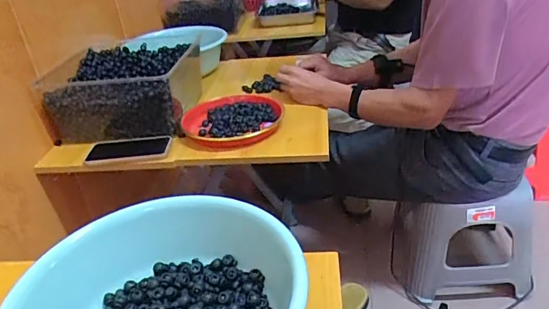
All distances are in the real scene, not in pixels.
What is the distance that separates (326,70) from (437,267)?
0.566 meters

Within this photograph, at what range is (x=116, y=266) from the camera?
54.8 cm

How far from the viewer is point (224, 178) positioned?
126.0 centimetres

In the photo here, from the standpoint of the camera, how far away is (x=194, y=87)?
3.714ft

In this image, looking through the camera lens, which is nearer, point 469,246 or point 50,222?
point 50,222

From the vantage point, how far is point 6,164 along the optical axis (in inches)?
32.61

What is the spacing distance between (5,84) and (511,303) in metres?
1.226

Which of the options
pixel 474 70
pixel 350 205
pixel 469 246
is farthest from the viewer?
pixel 350 205

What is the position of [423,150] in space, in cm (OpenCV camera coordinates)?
(31.9, -0.9, 95.2)

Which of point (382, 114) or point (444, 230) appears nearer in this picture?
point (382, 114)

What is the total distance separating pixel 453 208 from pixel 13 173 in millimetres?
924

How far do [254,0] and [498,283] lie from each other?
119.5cm

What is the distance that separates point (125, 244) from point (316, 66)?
69.0 centimetres

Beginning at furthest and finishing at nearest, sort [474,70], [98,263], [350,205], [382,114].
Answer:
[350,205] > [382,114] > [474,70] > [98,263]

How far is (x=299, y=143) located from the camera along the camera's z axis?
1.074 metres

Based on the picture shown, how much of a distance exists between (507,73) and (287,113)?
0.450 metres

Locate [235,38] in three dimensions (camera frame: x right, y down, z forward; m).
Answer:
(-0.135, -0.404, 1.542)

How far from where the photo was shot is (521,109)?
0.835 m

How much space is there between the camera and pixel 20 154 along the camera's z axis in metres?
0.866

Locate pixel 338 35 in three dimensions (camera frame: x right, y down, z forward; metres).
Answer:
(0.246, -0.457, 1.700)

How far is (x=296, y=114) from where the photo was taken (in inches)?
40.30

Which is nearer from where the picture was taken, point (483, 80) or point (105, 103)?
point (483, 80)

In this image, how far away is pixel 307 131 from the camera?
3.459ft
